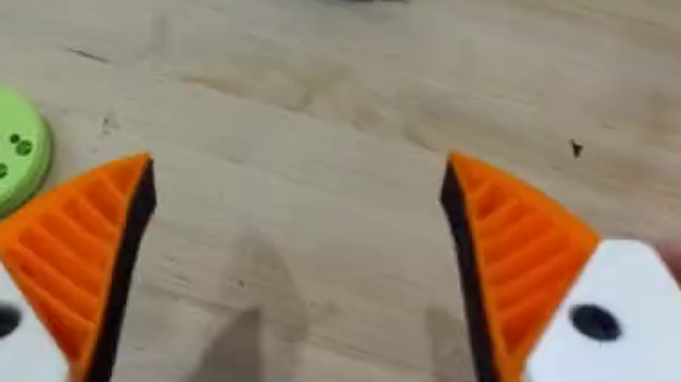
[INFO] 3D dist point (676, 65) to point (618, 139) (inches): 2.3
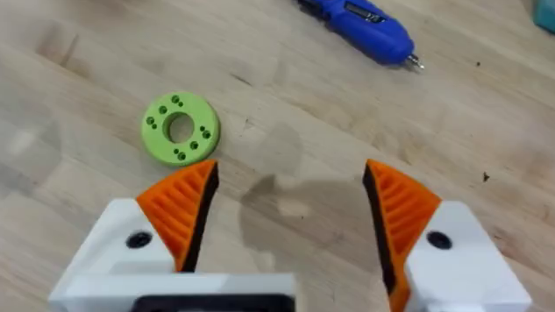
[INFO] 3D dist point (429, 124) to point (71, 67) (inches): 19.1
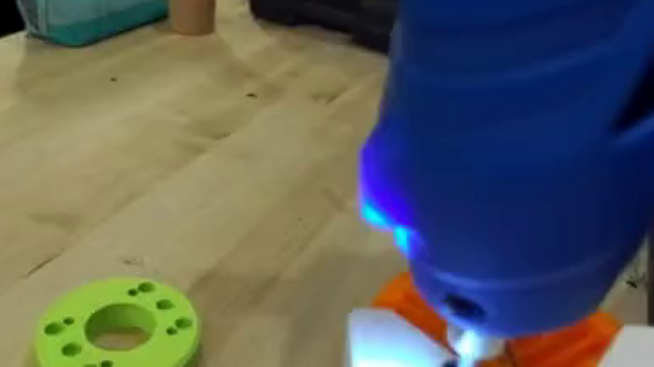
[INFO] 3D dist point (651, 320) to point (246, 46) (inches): 23.3
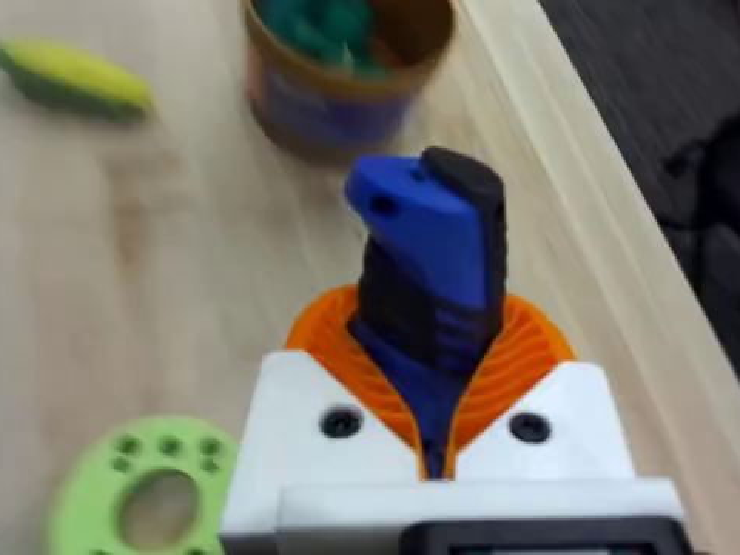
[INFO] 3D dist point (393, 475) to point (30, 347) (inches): 11.5
